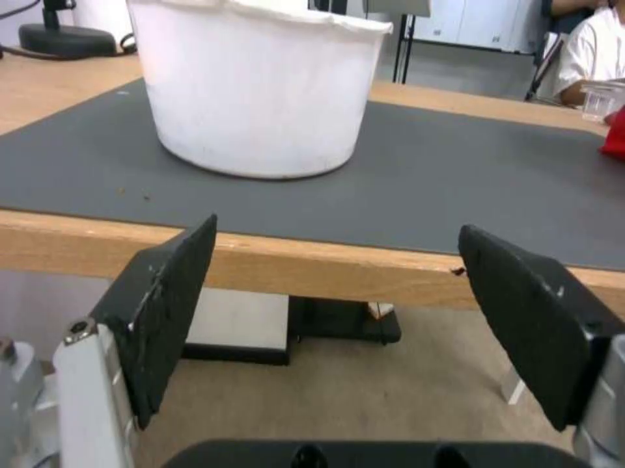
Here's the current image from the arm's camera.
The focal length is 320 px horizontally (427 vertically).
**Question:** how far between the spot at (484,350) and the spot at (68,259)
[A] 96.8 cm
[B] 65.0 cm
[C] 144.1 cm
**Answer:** C

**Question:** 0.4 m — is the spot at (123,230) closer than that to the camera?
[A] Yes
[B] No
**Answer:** A

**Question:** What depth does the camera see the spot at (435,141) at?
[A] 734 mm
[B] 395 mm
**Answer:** B

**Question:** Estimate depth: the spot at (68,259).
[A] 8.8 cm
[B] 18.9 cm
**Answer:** B

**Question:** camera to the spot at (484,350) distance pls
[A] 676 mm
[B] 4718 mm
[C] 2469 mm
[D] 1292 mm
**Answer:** D

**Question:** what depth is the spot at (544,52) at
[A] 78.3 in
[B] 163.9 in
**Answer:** A

